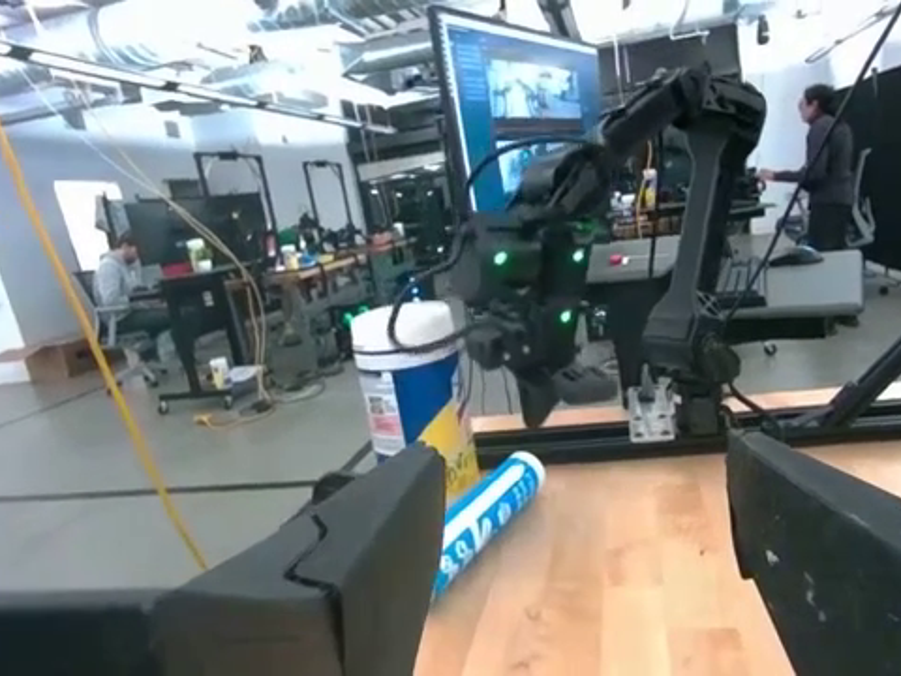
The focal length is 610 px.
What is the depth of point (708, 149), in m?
0.654
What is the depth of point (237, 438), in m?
3.525
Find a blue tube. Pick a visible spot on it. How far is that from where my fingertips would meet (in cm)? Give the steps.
Where the fingertips would meet: pixel (581, 450), depth ≈ 11.0 cm
Blue tube: pixel (479, 515), depth ≈ 54.4 cm
Ahead = object depth − fingertip depth = 54.4 − 11.0 = 43.4 cm
Right of the fingertips ≈ -5.1 cm
Down from the fingertips ≈ 13.4 cm
Distance = √(ahead² + right² + down²) = √(43.4² + (-5.1)² + 13.4²) = 45.7 cm
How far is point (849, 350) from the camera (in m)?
3.212
